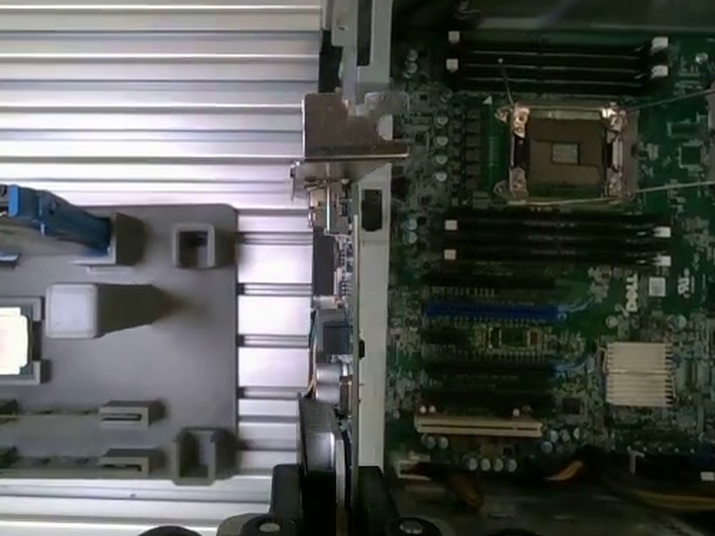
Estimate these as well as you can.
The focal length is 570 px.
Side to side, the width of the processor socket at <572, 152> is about 9 centimeters.
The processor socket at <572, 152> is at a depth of 41 centimeters.
